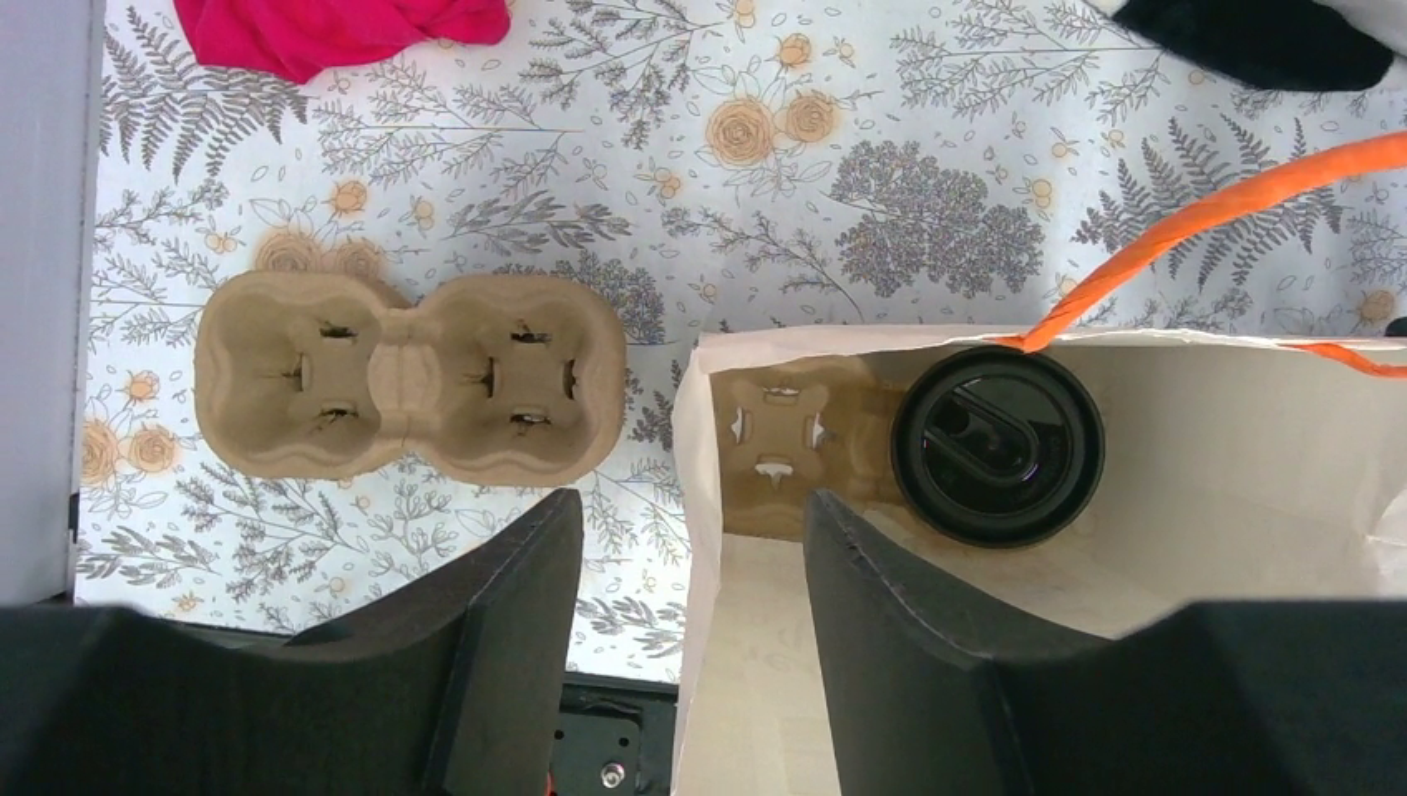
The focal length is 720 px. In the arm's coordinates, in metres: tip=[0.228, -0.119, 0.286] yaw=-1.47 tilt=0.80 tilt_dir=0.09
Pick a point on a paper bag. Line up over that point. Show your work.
Paper bag: at (1248, 506)
Going straight down, the gripper lands at: (697, 404)
Offset right in the image ≈ 0.198 m
Offset up in the image ≈ -0.023 m
Image right, in the arm's axes = (cos(yaw), sin(yaw)) = (cos(-1.47), sin(-1.47)) = (0.101, -0.995)
Image up, in the arm's axes = (-sin(yaw), cos(yaw)) = (0.995, 0.101)
Move = offset right × image right + offset up × image up = 0.198 × (0.101, -0.995) + (-0.023) × (0.995, 0.101) = (-0.003, -0.199) m
New position = tip + move = (0.228, -0.119) + (-0.003, -0.199) = (0.225, -0.318) m
Distance to move = √((-0.003)² + (-0.199)²) = 0.199 m
Lined up before the move (within 0.02 m)? 0.199 ≥ 0.02, so no
